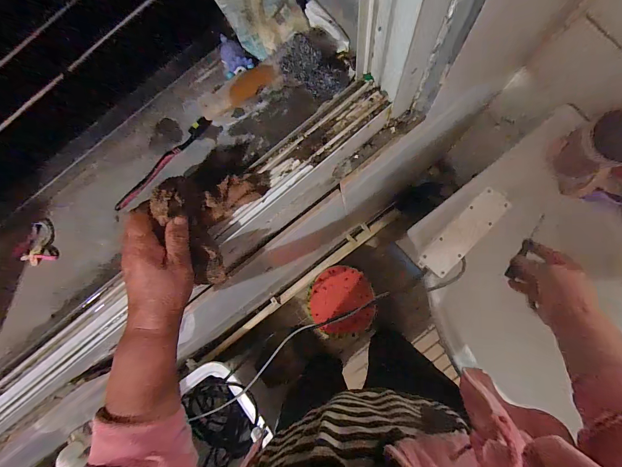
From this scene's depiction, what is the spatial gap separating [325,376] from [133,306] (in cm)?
95.8

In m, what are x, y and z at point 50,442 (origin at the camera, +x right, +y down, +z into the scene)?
(-0.648, 0.518, 0.766)

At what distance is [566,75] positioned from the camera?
1.688 feet

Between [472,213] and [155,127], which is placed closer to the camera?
[155,127]

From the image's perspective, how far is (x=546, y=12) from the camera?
18.90 inches

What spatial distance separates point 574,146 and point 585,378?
0.339 m

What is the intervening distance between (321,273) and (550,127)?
28.82 inches

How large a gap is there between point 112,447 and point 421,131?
0.906 m

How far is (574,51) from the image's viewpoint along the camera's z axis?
486 millimetres

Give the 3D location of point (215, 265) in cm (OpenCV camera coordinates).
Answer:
(-11.2, 3.7, 35.9)

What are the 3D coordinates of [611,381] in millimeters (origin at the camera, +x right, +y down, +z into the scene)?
(347, 171, 353)

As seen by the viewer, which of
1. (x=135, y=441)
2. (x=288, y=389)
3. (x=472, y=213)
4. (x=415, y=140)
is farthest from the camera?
(x=288, y=389)

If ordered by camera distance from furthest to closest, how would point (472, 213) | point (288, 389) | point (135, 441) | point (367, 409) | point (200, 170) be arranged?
point (288, 389)
point (472, 213)
point (200, 170)
point (367, 409)
point (135, 441)

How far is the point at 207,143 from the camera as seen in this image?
0.425 meters

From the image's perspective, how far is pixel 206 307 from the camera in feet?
2.957

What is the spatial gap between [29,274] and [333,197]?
0.438 metres

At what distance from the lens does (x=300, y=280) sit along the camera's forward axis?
101.1 centimetres

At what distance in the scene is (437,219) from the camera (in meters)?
0.542

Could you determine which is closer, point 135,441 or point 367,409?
point 135,441

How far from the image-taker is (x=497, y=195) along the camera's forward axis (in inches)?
19.86

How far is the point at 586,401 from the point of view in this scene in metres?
0.363

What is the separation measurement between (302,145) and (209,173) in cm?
13.6

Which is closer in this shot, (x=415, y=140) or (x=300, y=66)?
(x=300, y=66)
